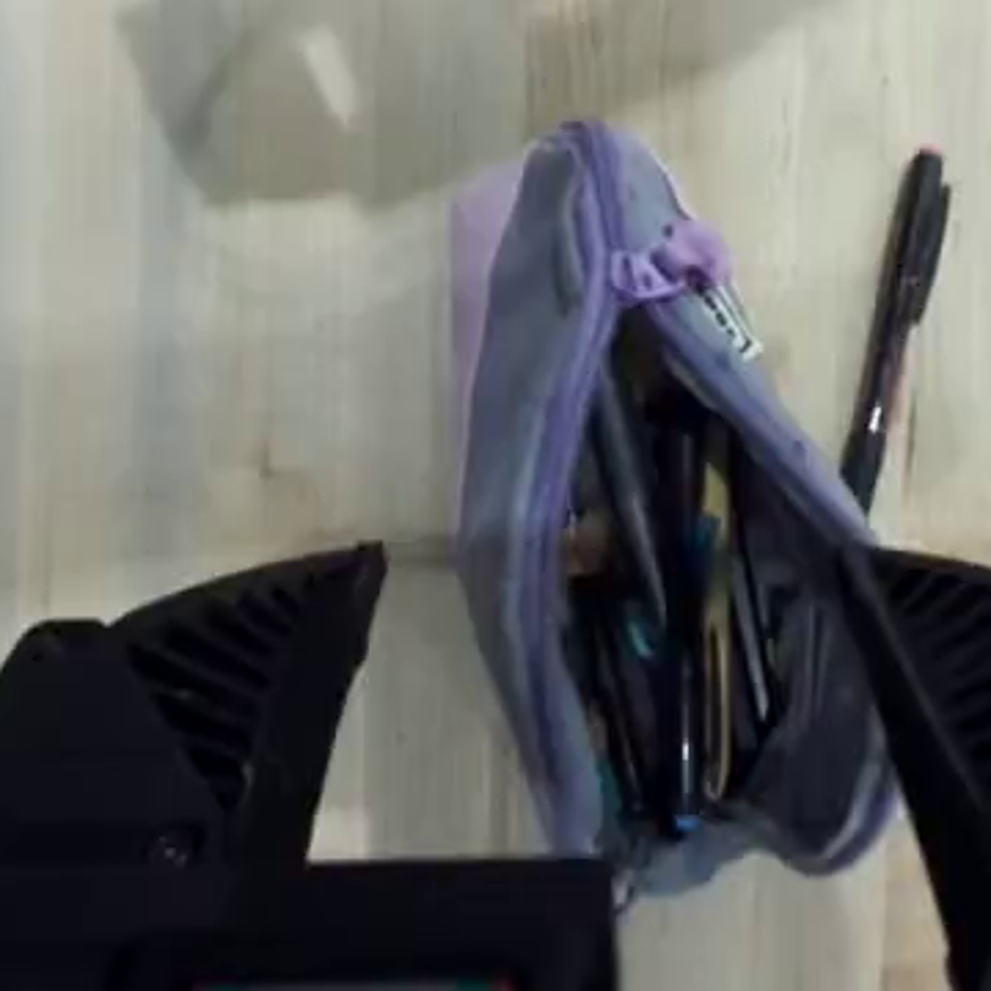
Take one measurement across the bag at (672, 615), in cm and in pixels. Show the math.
True size ~ 21.0 cm
Edge pixels: (612, 130), (706, 879)
Apparent size = sqrt((706 - 612)**2 + (879 - 130)**2) = 755 px
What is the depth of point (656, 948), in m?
0.334
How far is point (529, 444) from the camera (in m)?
0.232
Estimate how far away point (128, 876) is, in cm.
10.2
